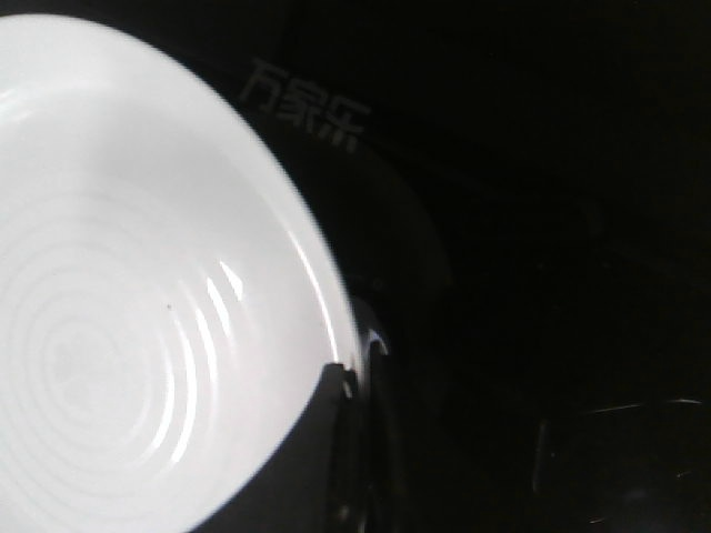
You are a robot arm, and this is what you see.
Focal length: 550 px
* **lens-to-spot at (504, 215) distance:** 16.4 centimetres
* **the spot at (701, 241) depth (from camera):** 14.9 centimetres
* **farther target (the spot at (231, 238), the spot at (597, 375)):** the spot at (597, 375)
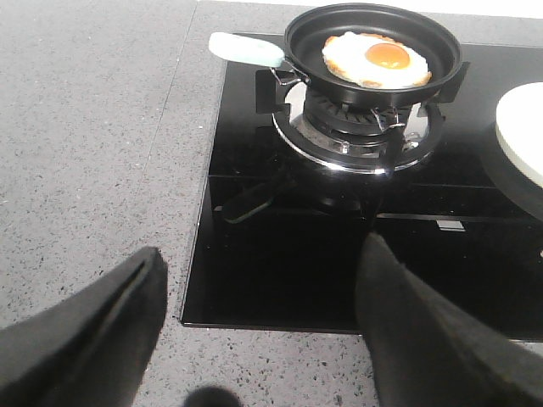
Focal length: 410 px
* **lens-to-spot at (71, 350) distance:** 6.9 centimetres
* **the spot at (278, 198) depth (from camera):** 37.4 centimetres
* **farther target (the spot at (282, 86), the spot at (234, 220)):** the spot at (282, 86)
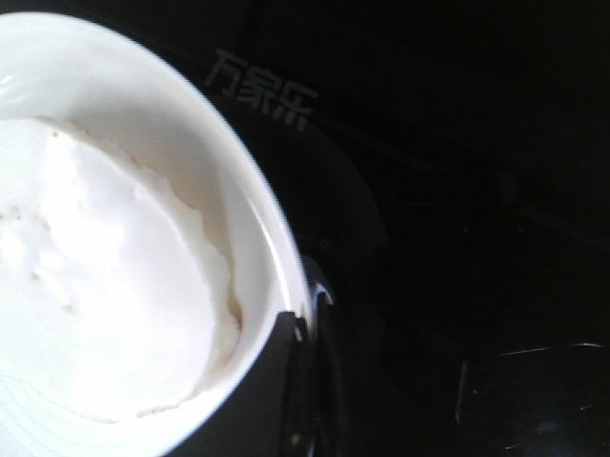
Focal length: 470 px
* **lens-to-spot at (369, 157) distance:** 16.8 centimetres
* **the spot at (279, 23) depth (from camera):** 17.4 centimetres
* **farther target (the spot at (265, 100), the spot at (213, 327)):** the spot at (265, 100)
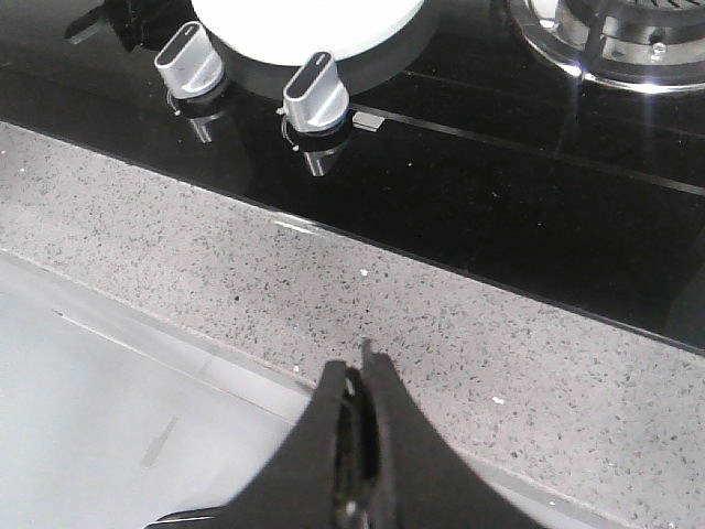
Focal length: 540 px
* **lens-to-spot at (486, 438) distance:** 25.8 centimetres
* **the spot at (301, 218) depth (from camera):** 32.9 centimetres
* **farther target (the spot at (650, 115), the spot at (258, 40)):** the spot at (258, 40)
